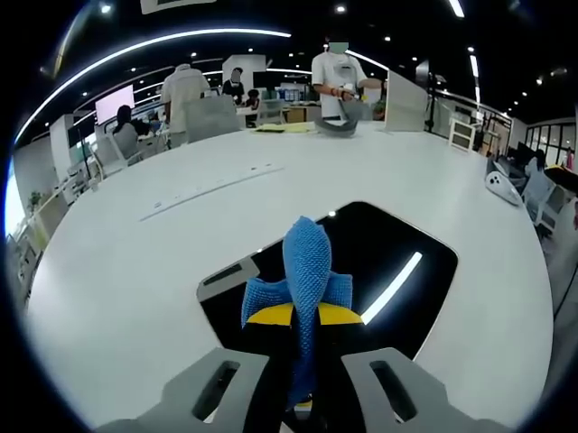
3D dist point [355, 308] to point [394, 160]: 0.436 m.
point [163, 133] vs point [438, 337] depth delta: 1.601 m.
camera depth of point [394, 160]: 0.438 m.
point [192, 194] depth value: 0.289 m.
